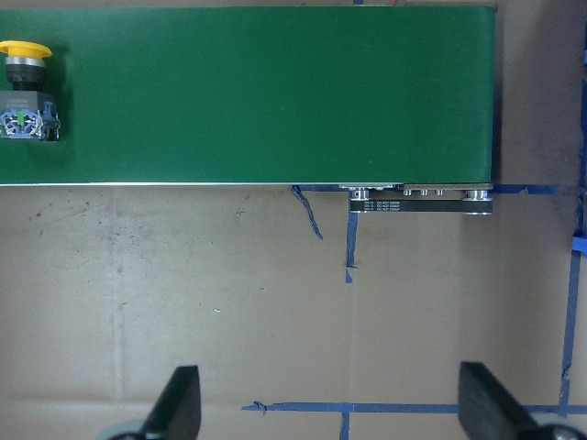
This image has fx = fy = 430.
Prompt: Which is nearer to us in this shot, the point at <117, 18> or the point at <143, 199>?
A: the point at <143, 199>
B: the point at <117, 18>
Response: B: the point at <117, 18>

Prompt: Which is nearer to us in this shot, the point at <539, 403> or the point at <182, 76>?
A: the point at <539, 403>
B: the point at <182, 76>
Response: B: the point at <182, 76>

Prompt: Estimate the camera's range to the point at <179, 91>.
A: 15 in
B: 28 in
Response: A: 15 in

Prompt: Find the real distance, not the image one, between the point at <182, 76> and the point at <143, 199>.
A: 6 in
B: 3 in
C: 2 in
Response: A: 6 in

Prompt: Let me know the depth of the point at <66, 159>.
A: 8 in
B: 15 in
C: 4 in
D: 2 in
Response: B: 15 in

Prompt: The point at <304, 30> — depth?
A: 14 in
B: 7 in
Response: A: 14 in

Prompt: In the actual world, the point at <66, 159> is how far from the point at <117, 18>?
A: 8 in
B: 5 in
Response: B: 5 in

